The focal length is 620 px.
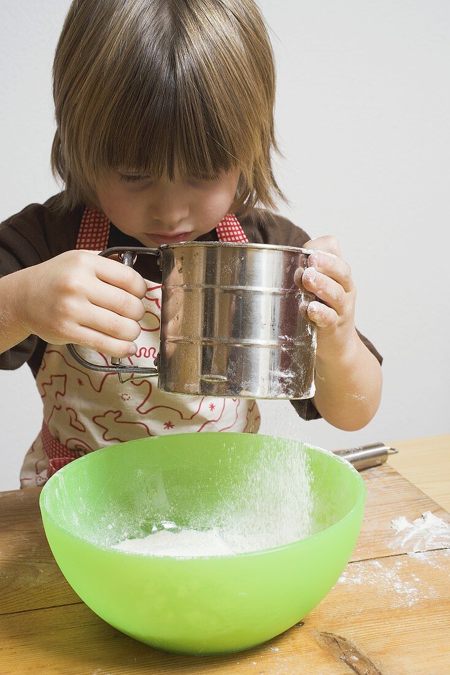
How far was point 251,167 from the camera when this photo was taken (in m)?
0.71

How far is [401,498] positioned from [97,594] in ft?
1.31

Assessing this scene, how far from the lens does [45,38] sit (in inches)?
51.3

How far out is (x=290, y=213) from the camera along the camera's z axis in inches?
63.5

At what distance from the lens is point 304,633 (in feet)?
1.51

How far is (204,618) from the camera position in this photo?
1.31 ft

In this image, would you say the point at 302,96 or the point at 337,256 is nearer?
the point at 337,256

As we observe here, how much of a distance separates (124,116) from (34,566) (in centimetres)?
44

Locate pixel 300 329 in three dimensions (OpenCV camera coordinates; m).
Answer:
(0.06, -0.01, 0.48)

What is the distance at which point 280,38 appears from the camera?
149 cm

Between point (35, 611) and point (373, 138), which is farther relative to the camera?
point (373, 138)

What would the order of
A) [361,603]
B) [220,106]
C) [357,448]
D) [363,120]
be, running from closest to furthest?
[361,603] < [220,106] < [357,448] < [363,120]

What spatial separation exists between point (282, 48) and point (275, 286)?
1241 mm

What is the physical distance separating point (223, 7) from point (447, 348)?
1461 mm

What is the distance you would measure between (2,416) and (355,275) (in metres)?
0.99

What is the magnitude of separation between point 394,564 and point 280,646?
0.52ft

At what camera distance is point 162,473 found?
64 cm

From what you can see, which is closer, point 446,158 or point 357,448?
point 357,448

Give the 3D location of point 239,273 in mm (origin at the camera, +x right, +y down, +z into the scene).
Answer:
(10, -45, 438)

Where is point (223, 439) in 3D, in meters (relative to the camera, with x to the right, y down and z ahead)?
(0.00, 0.10, 0.63)

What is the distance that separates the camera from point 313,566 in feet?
1.36

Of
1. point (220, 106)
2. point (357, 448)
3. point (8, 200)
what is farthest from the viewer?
point (8, 200)

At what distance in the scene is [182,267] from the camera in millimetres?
459
